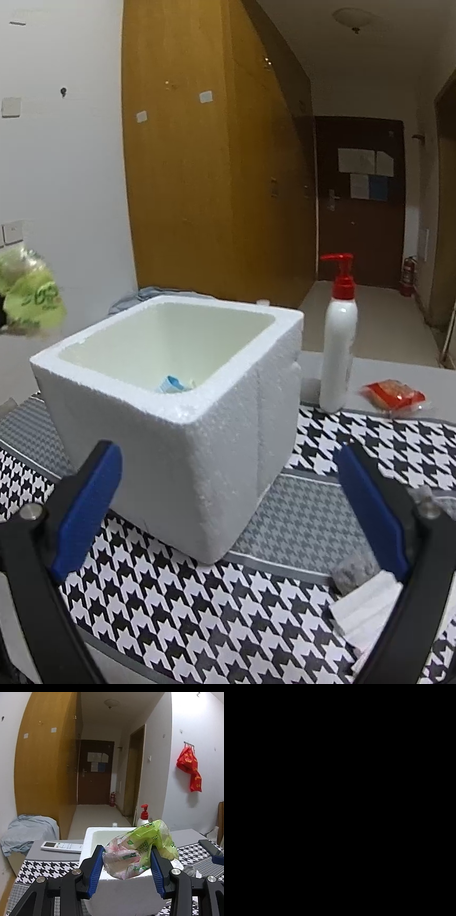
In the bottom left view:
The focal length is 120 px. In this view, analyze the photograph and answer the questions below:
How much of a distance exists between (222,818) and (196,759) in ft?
4.38

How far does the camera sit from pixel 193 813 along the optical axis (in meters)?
1.60

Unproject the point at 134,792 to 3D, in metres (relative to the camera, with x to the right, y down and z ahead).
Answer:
(0.512, -0.260, 2.763)

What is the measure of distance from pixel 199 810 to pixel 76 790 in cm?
306.3

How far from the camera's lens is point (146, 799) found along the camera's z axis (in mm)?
1951

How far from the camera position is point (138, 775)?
2.37 meters

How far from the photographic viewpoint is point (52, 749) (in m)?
1.16

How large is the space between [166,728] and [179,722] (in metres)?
0.22

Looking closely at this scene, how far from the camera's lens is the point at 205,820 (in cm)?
170.5

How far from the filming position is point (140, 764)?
7.367ft

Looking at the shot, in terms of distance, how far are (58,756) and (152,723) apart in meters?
1.55

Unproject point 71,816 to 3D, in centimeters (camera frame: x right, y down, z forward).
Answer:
(-84.4, 23.1, 248.2)

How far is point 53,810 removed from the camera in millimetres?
1341

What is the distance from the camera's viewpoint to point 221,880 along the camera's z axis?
0.819 ft

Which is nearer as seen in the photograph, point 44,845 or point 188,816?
point 44,845

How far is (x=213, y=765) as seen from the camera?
146.9 centimetres

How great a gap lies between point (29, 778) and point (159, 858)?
1521mm

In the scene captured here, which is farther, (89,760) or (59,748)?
(89,760)

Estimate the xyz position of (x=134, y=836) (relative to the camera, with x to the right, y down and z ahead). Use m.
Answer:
(0.020, 0.029, 0.107)

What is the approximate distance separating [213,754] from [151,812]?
1.47m

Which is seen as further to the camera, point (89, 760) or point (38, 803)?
point (89, 760)

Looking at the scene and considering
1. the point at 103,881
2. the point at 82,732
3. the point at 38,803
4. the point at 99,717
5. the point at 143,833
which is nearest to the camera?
the point at 143,833

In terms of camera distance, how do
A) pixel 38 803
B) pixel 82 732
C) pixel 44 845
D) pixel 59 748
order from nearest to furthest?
pixel 44 845
pixel 59 748
pixel 38 803
pixel 82 732
